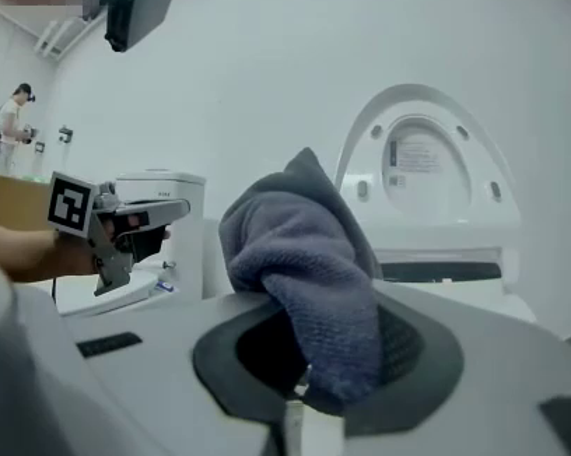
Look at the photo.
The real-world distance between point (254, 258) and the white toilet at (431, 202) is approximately 479 mm.
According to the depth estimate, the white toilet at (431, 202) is 415 mm from the camera.
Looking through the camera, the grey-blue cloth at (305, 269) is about 88 mm away.
